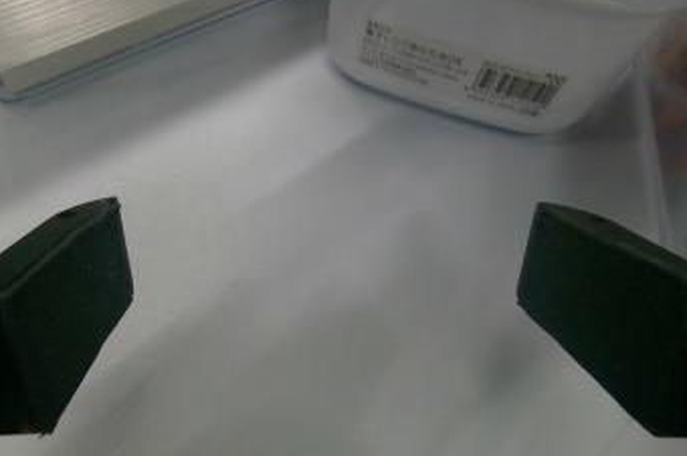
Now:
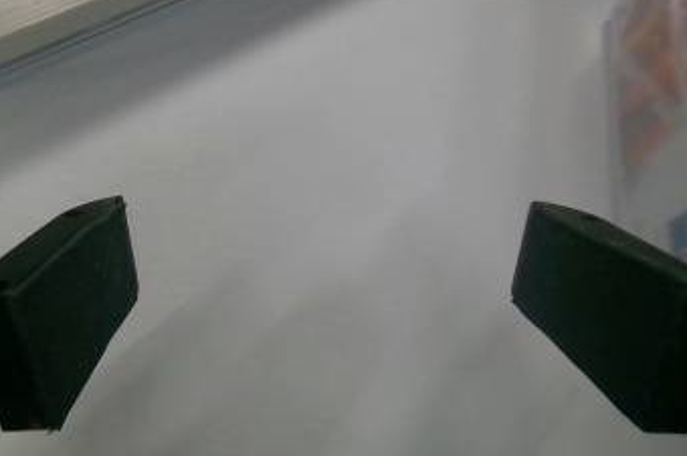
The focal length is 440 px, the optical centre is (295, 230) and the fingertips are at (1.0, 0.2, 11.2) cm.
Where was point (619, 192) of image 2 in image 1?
[663, 209]
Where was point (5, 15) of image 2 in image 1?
[56, 32]
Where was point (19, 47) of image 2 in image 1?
[68, 62]
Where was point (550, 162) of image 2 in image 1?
[588, 179]
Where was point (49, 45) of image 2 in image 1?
[96, 61]
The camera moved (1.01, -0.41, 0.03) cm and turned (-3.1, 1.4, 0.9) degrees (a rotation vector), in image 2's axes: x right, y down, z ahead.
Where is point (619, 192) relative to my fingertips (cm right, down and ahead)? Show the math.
Match in image 1: (663, 209)
Lens distortion: small
Without the rotation = (663, 209) rotated by (3.1, -1.4, -0.9) degrees = (646, 180)
Parallax in x = 646 - 619 = 27 px
Pixels from centre = 646 - 295 = 351 px
Depth = (focal length * move right - pixels from centre * move ahead) / parallax = (440 * 1.01 - 351 * 0.03) / 27 = (444.4 - 10.53) / 27 = 433.87 / 27 = 16.1 cm
Right of the camera = (x - centre x) * depth / focal length = (619 - 295) * 16.1 / 440 = 11.9 cm
Down from the camera = (y - centre y) * depth / focal length = (192 - 230) * 16.1 / 440 = -1.4 cm
From the fingertips = (right, down, depth) - fingertips = (11.9, -1.4, 16.1) - (1.0, 0.2, 11.2) = (10.9, -1.6, 4.9) cm
Is that point where the fingertips would close? no
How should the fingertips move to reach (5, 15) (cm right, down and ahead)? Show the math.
Match in image 1: (56, 32)
Lens distortion: small
Without the rotation = (56, 32) rotated by (3.1, -1.4, -0.9) degrees = (32, 4)
Parallax in x = 32 - 5 = 27 px
Pixels from centre = 32 - 295 = -263 px
Depth = (focal length * move right - pixels from centre * move ahead) / parallax = (440 * 1.01 - (-263) * 0.03) / 27 = (444.4 - (-7.89)) / 27 = 452.29 / 27 = 16.8 cm
Right of the camera ~ -11.2 cm
Down from the camera ~ -8.3 cm
From the fingertips = (right, down, depth) - fingertips = (-11.2, -8.3, 16.8) - (1.0, 0.2, 11.2) = (-12.2, -8.5, 5.6) cm
Is that point where the fingertips would close? no
